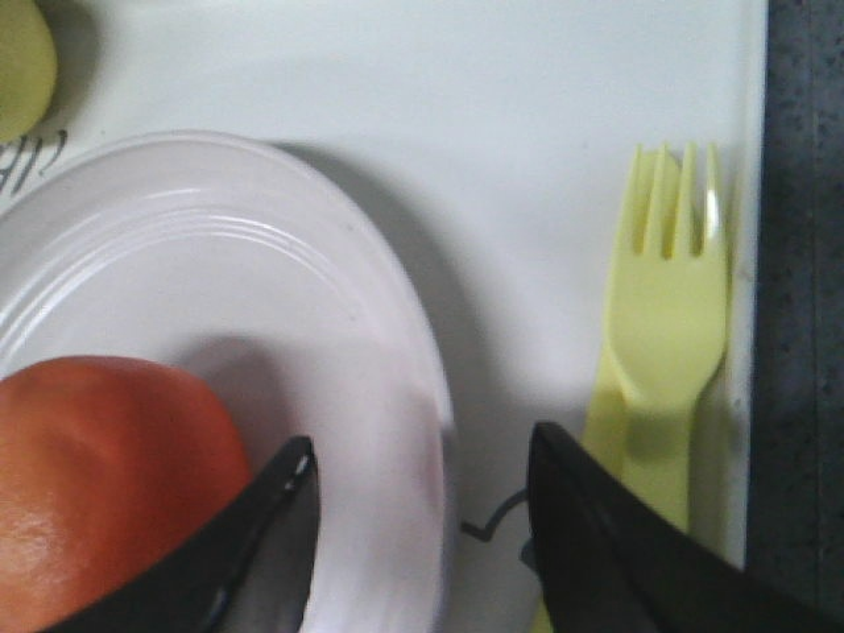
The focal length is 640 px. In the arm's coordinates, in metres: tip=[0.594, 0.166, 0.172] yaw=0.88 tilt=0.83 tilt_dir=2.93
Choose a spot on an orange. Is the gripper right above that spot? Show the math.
Orange: pixel (106, 474)
Spot straight below the gripper: (494, 487)
Offset right in the image ≈ -0.061 m
Offset up in the image ≈ 0.004 m
Image right, in the arm's axes = (cos(yaw), sin(yaw)) = (cos(0.88), sin(0.88)) = (0.637, 0.771)
Image up, in the arm's axes = (-sin(yaw), cos(yaw)) = (-0.771, 0.637)
Move = offset right · image right + offset up · image up = -0.061 · (0.637, 0.771) + 0.004 · (-0.771, 0.637) = (-0.042, -0.044) m
New position = tip + move = (0.594, 0.166) + (-0.042, -0.044) = (0.552, 0.122) m
Distance to move = √((-0.042)² + (-0.044)²) = 0.061 m
Lined up (within 0.02 m)? 0.061 ≥ 0.02, so no
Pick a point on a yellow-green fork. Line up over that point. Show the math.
Yellow-green fork: pixel (667, 330)
Spot straight below the gripper: (494, 487)
Offset right in the image ≈ 0.042 m
Offset up in the image ≈ 0.029 m
Image right, in the arm's axes = (cos(yaw), sin(yaw)) = (cos(0.88), sin(0.88)) = (0.637, 0.771)
Image up, in the arm's axes = (-sin(yaw), cos(yaw)) = (-0.771, 0.637)
Move = offset right · image right + offset up · image up = 0.042 · (0.637, 0.771) + 0.029 · (-0.771, 0.637) = (0.004, 0.051) m
New position = tip + move = (0.594, 0.166) + (0.004, 0.051) = (0.598, 0.217) m
Distance to move = √(0.004² + 0.051²) = 0.051 m
Lined up before the move (within 0.02 m)? 0.051 ≥ 0.02, so no
